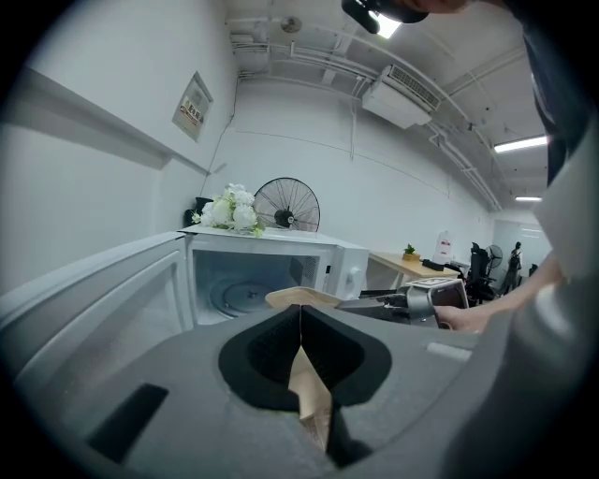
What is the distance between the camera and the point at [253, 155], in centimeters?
162
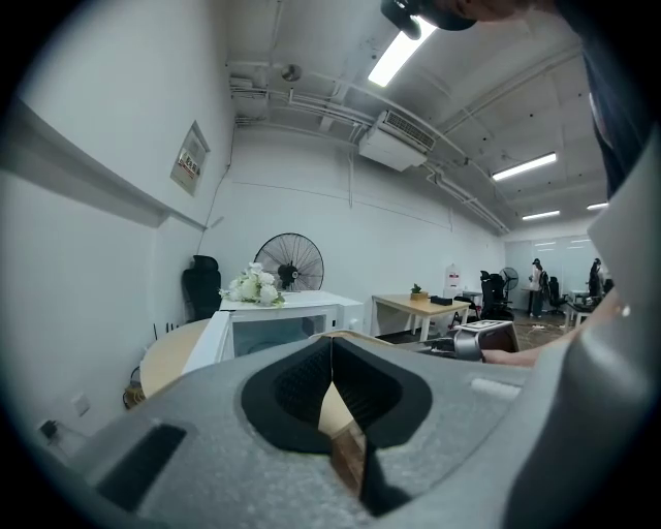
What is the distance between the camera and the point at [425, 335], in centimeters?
137
